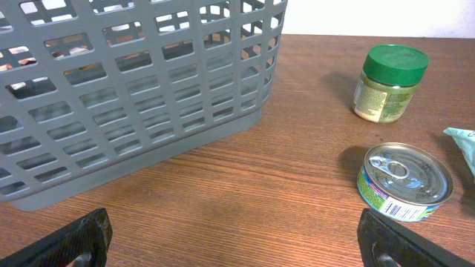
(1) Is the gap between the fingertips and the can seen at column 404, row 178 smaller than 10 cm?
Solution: No.
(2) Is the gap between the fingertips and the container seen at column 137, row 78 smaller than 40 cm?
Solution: Yes.
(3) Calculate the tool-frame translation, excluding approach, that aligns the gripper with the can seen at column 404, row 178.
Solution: 16.3 cm right, 6.4 cm down.
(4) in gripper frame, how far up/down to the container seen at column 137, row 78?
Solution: 2.8 cm up.
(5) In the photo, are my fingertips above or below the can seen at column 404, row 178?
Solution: Below.
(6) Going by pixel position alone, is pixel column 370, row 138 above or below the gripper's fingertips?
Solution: Above.
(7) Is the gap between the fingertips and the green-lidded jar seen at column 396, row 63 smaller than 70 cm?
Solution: Yes.
